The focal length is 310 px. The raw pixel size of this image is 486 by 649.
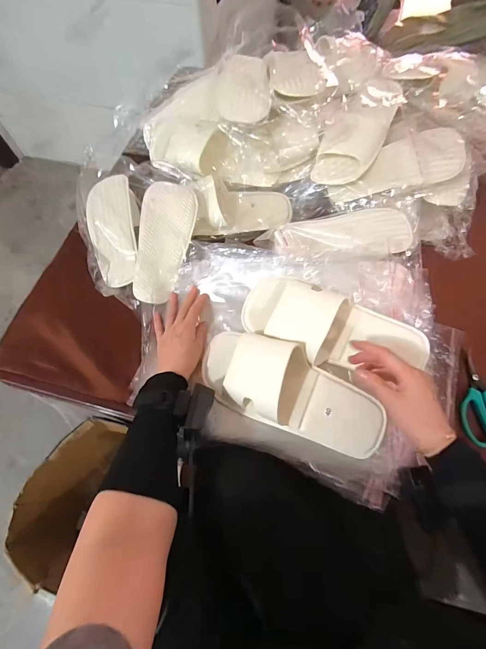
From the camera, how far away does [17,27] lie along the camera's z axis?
152.4cm

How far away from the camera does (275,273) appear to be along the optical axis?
1.672 ft

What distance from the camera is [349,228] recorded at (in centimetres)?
54.5

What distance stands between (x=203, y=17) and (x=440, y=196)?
3.843 ft

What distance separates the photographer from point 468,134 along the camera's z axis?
0.562m

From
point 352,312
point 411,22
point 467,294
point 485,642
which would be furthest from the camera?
point 411,22

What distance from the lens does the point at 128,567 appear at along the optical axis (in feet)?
0.844

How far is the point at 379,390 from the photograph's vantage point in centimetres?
37.8

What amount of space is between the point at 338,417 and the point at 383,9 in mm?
2478

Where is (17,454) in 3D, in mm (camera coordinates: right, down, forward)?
(-855, 493, 1158)

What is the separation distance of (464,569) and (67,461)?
2.861 feet

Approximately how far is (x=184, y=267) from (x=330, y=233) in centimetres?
26.9

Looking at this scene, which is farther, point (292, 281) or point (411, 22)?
point (411, 22)

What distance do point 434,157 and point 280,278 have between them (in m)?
0.347

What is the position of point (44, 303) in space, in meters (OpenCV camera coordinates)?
(-0.353, -0.038, 0.544)

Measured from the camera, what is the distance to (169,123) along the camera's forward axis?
652 millimetres

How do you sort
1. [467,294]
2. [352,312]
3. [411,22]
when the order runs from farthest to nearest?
[411,22] → [467,294] → [352,312]

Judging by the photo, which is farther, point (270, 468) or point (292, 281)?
point (292, 281)

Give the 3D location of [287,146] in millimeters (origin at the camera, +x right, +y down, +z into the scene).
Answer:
(85, -337, 580)

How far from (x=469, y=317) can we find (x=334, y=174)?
14.19 inches

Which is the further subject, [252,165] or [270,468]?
[252,165]

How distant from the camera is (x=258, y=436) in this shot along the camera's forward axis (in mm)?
439

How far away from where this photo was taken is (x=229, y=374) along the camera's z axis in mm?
444
